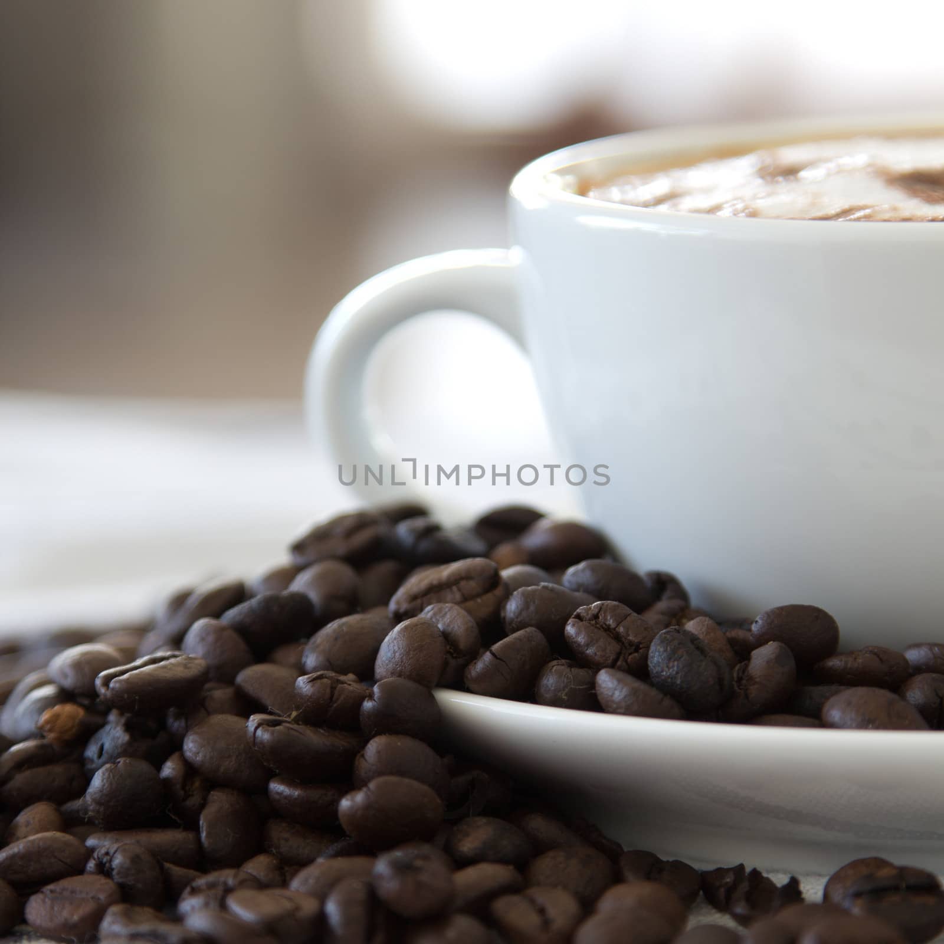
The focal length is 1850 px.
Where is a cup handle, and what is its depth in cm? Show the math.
Location: (375, 321)
Endpoints: (311, 432), (482, 249)
Apparent span = √((482 − 311)² + (432 − 249)²) = 250 px
True span ≈ 3.0 cm
Depth = focal length × true span / apparent span = 1850 × 3.0 / 250 = 22.2 cm
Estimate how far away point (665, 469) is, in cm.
18.8
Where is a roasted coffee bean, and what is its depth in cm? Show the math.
Location: (453, 589)
Endpoints: (391, 597), (507, 585)
Apparent span = √((507 − 391)² + (597 − 585)²) = 117 px
True span ≈ 1.1 cm
Depth = focal length × true span / apparent span = 1850 × 1.1 / 117 = 17.4 cm
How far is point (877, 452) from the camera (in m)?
0.175
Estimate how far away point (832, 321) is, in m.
0.172
